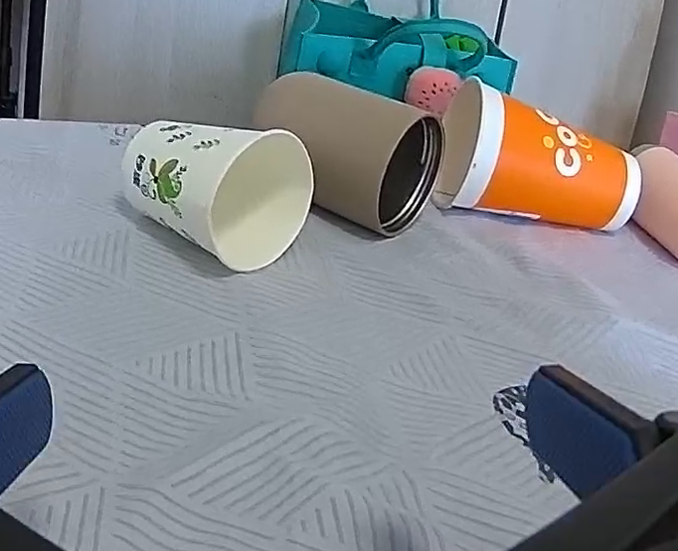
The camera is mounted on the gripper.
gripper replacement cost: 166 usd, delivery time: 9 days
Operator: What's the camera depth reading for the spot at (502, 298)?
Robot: about 384 mm
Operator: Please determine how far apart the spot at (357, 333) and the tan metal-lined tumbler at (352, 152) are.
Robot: about 119 mm
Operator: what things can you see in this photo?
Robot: three tipped-over cups, a teal bag, a tablecloth and gripper fingers
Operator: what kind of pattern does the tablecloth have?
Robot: it has patches of parallel lines running in different directions.
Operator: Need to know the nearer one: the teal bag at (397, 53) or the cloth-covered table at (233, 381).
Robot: the cloth-covered table
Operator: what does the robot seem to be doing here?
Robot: probably picking up or sorting cups
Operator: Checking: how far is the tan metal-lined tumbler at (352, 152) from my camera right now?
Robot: about 401 mm
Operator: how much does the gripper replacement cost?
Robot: 166 usd
